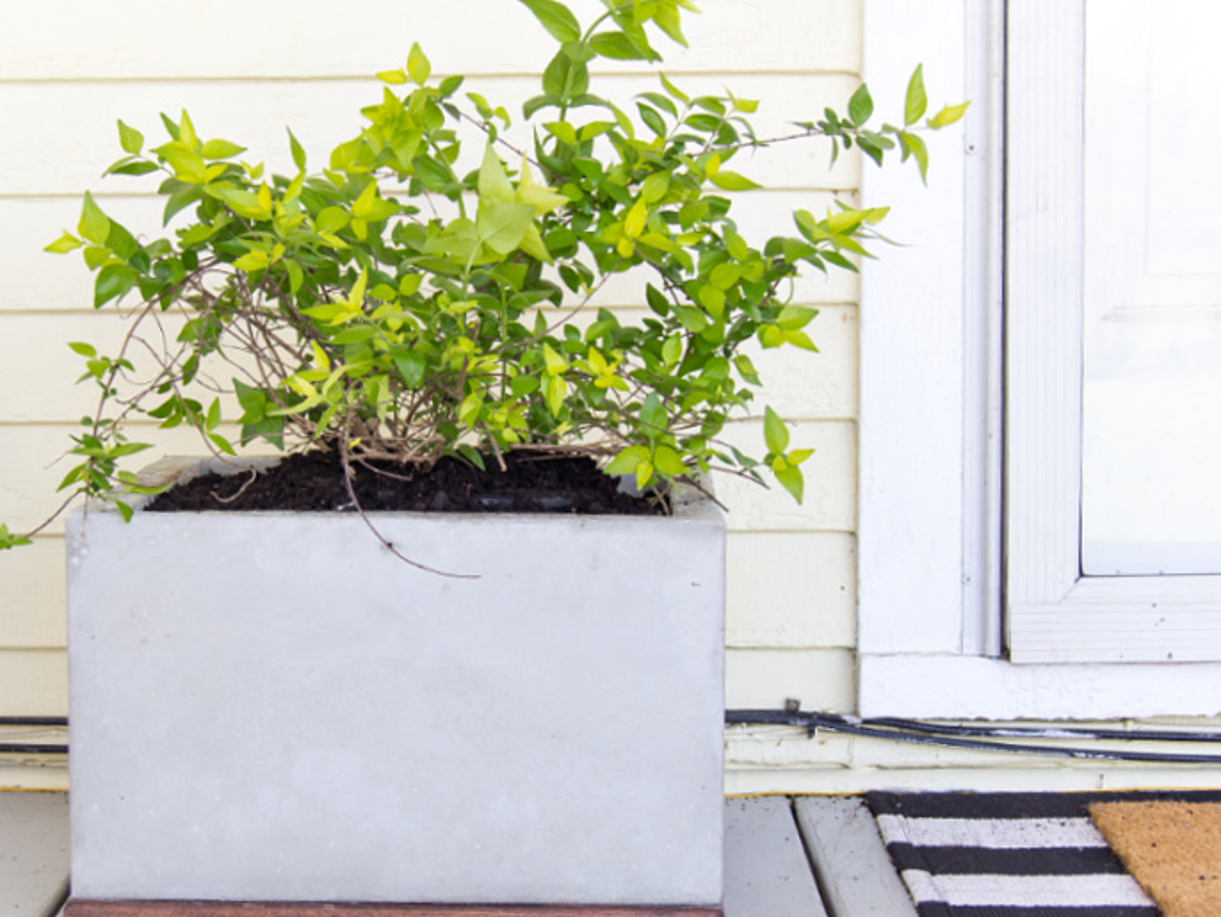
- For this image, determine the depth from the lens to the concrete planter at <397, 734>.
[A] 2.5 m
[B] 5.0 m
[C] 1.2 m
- C
